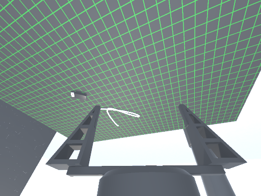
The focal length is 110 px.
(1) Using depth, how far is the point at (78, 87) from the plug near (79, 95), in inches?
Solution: It comes to 0.9 inches.
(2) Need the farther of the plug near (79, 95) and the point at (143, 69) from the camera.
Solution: The plug near (79, 95) is further away.
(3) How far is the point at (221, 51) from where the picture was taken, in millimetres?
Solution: 201 millimetres, roughly.
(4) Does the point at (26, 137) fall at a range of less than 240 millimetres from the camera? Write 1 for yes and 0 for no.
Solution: 0
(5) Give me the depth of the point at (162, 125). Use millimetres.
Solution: Estimated at 392 millimetres.
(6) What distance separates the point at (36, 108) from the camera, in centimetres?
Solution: 35.0 centimetres, roughly.
